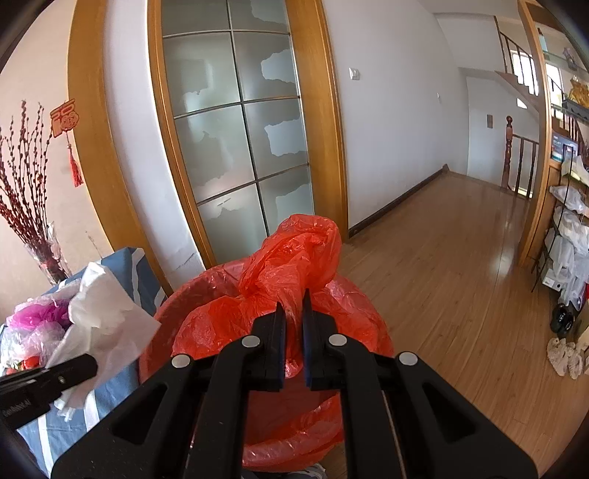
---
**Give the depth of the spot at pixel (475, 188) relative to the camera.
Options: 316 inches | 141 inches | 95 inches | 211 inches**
95 inches

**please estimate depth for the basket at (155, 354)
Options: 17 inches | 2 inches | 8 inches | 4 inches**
8 inches

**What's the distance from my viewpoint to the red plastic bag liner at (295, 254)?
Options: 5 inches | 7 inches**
5 inches

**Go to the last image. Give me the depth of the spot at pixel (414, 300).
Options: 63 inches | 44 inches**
44 inches

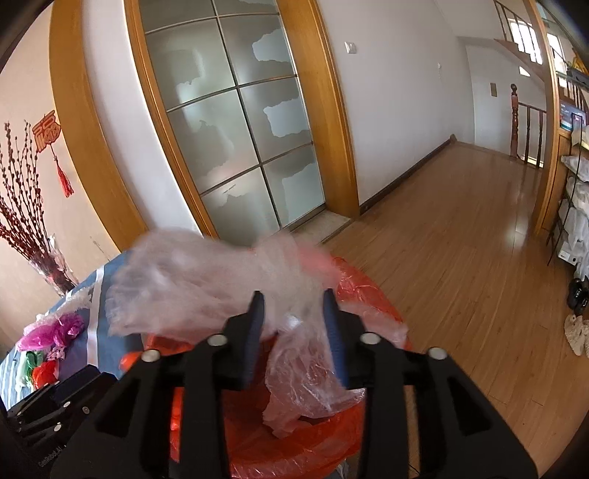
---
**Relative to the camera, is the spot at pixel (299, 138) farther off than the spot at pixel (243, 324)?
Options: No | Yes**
Yes

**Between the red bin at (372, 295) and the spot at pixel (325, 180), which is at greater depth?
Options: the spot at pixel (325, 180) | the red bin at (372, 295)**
the spot at pixel (325, 180)

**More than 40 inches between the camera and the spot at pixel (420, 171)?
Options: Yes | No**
Yes

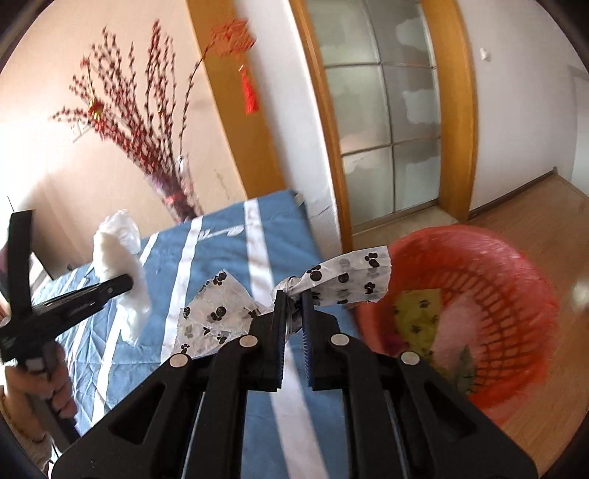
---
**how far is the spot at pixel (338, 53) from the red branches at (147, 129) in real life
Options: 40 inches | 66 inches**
40 inches

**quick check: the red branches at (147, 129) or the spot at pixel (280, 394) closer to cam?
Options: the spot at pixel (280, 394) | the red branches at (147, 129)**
the spot at pixel (280, 394)

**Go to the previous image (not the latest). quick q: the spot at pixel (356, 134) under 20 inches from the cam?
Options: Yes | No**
No

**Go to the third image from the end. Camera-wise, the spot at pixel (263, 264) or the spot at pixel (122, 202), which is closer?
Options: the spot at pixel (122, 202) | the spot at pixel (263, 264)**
the spot at pixel (263, 264)

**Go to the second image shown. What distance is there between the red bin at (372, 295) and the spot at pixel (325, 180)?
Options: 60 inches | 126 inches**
60 inches

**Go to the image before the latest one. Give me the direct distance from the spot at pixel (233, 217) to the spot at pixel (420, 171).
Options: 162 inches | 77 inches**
77 inches

